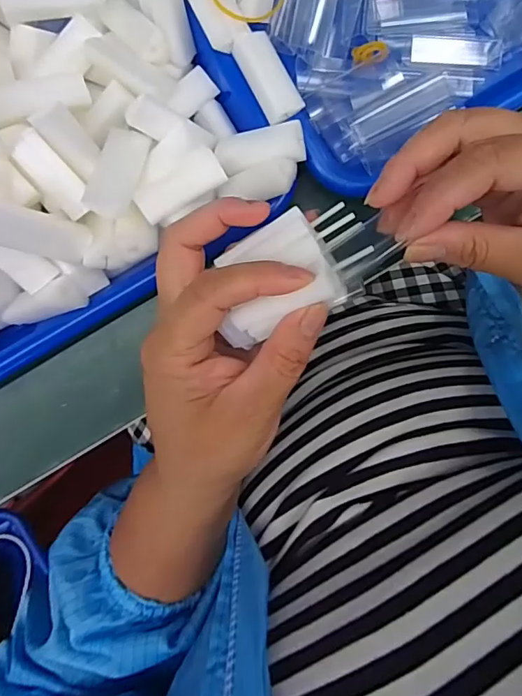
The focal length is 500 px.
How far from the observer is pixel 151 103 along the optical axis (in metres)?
0.234

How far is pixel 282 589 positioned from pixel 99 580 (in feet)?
0.339

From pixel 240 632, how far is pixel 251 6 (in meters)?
0.288

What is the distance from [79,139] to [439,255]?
0.592 feet

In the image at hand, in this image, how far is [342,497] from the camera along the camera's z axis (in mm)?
285

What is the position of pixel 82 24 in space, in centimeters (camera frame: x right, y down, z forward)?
(-9.1, -17.0, 23.7)

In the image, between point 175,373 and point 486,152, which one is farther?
point 175,373

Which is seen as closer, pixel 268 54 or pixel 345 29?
pixel 268 54

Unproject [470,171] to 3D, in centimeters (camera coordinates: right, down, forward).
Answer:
(7.7, -6.6, 16.3)

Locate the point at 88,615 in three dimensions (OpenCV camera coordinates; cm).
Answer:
(-8.1, 12.3, 29.8)

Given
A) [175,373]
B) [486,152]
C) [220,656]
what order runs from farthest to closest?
[220,656], [175,373], [486,152]

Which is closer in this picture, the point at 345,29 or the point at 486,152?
the point at 486,152

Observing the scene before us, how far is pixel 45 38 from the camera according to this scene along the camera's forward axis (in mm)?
241

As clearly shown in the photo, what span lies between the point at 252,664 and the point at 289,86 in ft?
0.839

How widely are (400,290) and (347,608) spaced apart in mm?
252

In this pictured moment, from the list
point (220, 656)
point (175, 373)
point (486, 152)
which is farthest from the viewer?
point (220, 656)

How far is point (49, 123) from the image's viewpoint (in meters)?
0.231

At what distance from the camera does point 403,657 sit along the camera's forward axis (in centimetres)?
21.7

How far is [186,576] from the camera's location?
310mm

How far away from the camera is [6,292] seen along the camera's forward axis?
274 millimetres

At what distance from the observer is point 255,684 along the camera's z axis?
225mm

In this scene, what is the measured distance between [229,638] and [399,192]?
0.200m

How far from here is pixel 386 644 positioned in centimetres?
22.1
